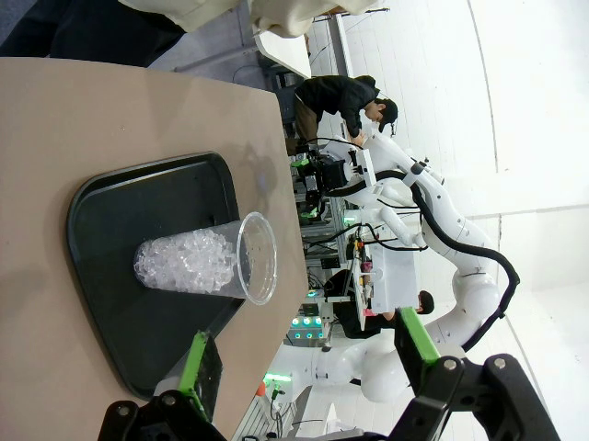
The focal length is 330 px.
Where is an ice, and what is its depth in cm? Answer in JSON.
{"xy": [195, 261], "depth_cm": 30.9}
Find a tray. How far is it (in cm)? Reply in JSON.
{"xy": [125, 207], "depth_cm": 33.8}
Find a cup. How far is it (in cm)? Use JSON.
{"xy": [227, 259], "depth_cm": 29.5}
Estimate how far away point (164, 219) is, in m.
0.407
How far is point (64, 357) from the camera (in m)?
0.243
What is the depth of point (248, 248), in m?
0.361
